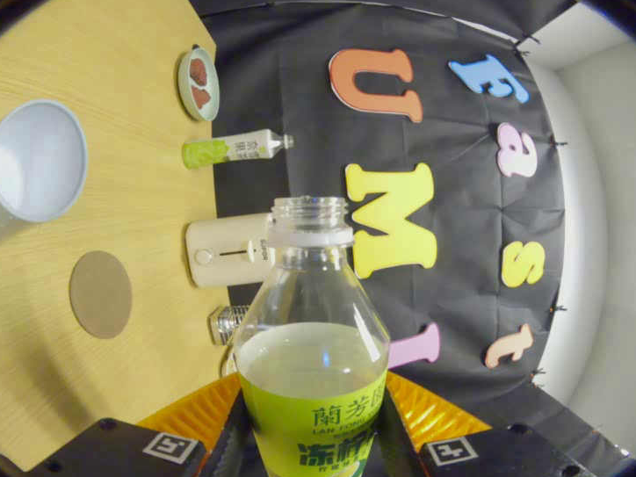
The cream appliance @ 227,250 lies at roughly 46.9 cm from the camera.
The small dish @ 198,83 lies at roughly 52.8 cm from the camera.
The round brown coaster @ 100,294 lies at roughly 26.5 cm from the camera.
